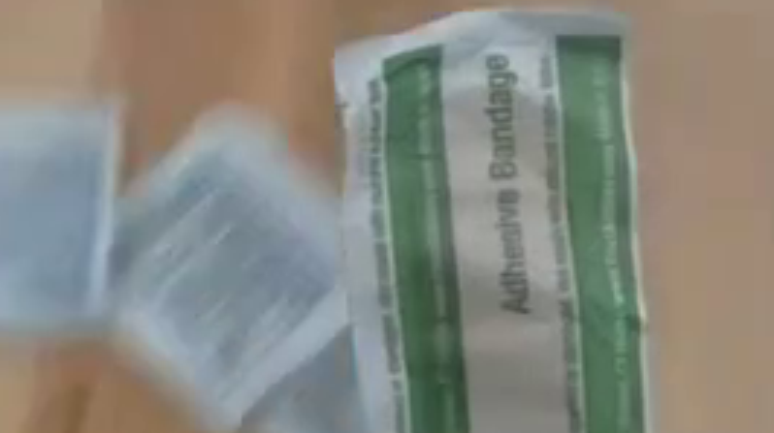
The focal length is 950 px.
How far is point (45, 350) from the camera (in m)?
0.199
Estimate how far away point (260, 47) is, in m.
0.222
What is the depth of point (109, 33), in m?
0.221
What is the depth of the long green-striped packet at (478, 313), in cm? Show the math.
Physical size ≈ 3.6 cm
Edge pixels: (356, 322), (640, 303)
Size in the image = sqrt((640 - 356)^2 + (322 - 303)^2) = 285 px
Distance = focal length * physical size / size in the image = 950 * 3.6 / 285 = 12.0 cm
